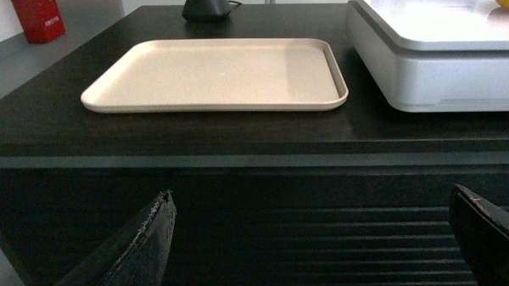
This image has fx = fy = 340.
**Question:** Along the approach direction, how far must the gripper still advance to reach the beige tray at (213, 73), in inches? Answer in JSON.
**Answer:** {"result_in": 14.4}

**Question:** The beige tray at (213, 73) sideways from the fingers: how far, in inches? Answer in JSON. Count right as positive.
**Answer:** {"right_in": -3.8}

